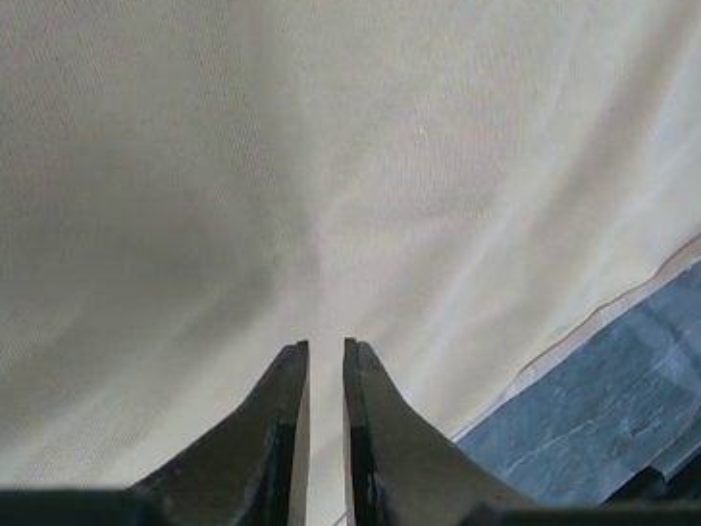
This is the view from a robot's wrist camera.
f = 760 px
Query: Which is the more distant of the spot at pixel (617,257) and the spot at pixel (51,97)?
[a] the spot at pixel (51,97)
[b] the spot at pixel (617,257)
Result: [b] the spot at pixel (617,257)
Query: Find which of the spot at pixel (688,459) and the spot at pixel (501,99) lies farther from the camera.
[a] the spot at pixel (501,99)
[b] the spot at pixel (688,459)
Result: [b] the spot at pixel (688,459)
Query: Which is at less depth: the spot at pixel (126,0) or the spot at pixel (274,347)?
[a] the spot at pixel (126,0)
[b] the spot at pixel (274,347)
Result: [a] the spot at pixel (126,0)
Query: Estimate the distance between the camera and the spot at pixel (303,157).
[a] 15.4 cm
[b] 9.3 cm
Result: [a] 15.4 cm
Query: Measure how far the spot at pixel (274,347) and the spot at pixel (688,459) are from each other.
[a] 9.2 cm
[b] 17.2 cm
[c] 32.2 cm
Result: [c] 32.2 cm
